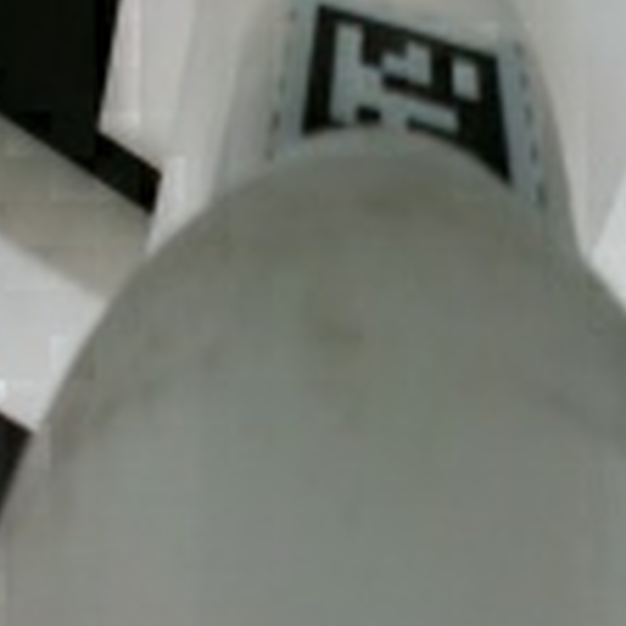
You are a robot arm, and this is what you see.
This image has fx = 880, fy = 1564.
**Question:** Does pixel <86, 282> fall at a range of less than 7 cm from the camera? Yes or no?
**Answer:** no

**Question:** Does pixel <617, 19> fall at a range of less than 5 cm from the camera? Yes or no?
**Answer:** no

**Question:** Does pixel <215, 30> fall at a range of less than 6 cm from the camera? Yes or no?
**Answer:** no

